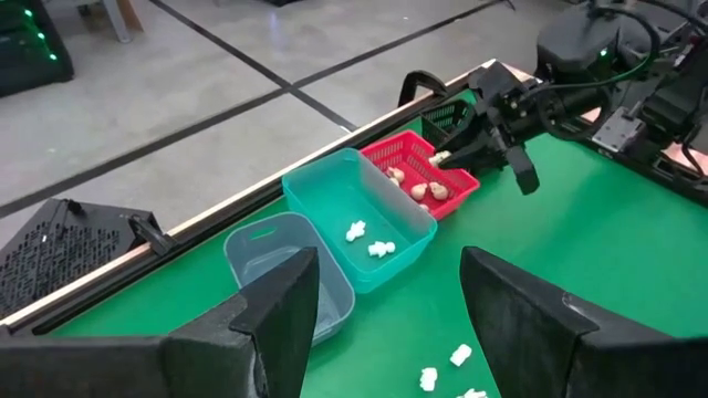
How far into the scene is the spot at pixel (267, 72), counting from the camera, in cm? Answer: 242.2 cm
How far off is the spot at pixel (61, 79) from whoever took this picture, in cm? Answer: 214.5 cm
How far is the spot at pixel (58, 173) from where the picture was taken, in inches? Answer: 64.5 in
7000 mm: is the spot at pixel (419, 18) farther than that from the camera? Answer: no
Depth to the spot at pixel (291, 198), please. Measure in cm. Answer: 46.4 cm
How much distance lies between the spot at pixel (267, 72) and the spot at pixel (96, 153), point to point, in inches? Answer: 45.1 in
